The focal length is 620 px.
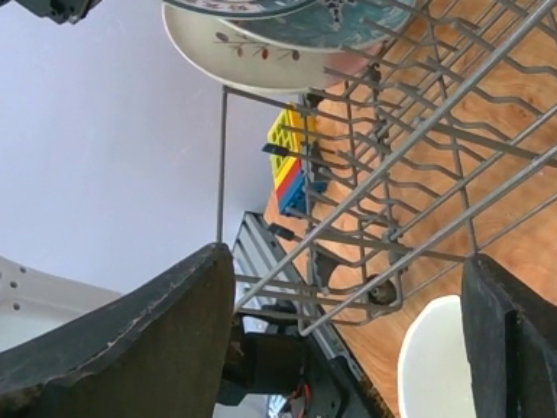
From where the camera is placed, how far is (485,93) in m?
0.456

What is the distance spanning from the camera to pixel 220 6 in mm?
435

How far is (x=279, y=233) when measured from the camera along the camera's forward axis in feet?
2.289

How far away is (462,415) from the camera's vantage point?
316 mm

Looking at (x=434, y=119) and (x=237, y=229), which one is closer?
(x=434, y=119)

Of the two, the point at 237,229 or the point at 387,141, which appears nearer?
the point at 387,141

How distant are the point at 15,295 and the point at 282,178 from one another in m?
0.329

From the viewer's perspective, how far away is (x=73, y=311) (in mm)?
539

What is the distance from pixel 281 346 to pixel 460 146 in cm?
29.8

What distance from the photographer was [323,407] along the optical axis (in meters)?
0.613

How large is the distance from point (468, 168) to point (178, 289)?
1.338 feet

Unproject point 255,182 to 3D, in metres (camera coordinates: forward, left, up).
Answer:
(0.924, 0.030, 0.039)

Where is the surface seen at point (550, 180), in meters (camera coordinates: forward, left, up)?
(0.400, -0.185, 0.019)

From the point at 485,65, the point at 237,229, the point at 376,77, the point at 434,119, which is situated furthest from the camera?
the point at 237,229

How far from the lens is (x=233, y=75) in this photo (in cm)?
54.1

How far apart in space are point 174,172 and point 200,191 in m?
0.047

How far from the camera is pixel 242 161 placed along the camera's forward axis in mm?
903

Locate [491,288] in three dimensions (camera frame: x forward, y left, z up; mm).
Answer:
(108, -38, -14)

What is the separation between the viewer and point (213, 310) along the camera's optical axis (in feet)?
0.441

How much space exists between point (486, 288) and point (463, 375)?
24.1 centimetres

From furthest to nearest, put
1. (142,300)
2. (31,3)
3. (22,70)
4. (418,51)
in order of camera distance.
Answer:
(22,70) > (418,51) > (31,3) > (142,300)

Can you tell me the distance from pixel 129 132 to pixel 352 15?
0.414 metres

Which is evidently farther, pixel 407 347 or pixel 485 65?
pixel 407 347
